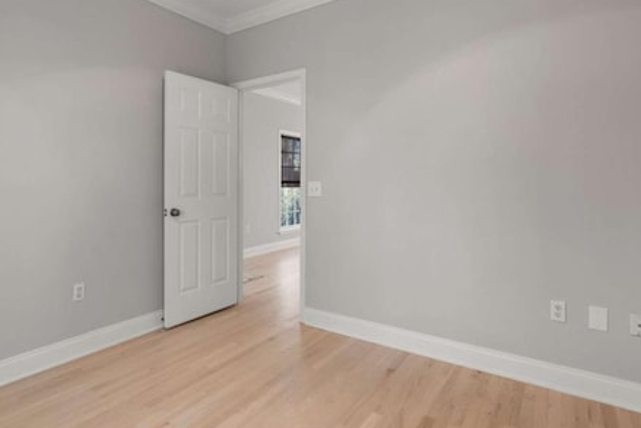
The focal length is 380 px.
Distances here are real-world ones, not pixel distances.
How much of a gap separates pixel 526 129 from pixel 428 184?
0.67 meters

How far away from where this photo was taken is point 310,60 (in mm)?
3055

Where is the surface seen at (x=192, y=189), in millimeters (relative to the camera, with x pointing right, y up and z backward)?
(-1099, 223, -3169)

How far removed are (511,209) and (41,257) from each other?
9.70 ft

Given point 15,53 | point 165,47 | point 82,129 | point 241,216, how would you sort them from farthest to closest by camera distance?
point 241,216 > point 165,47 > point 82,129 > point 15,53

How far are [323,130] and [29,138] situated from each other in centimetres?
201

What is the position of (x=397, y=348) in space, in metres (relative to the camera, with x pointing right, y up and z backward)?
(0.54, -0.94, -2.83)

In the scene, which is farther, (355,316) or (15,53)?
(355,316)

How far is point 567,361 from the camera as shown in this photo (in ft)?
7.50

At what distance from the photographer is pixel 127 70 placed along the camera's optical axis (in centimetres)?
272

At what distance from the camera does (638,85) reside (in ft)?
6.51

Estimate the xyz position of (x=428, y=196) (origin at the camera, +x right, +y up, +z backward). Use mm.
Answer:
(735, 134, -2636)

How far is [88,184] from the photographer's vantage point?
257 centimetres

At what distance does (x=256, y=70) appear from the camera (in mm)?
3378

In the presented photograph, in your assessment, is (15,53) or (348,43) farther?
(348,43)

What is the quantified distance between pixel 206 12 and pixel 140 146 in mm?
1391

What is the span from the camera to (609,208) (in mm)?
2111

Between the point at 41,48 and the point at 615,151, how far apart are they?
3.42 meters

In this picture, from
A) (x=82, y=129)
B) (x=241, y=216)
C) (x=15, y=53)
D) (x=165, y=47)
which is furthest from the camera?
(x=241, y=216)

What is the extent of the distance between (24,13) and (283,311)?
115 inches

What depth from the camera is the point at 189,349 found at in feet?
8.99

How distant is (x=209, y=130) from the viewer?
326 centimetres

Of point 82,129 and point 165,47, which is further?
point 165,47
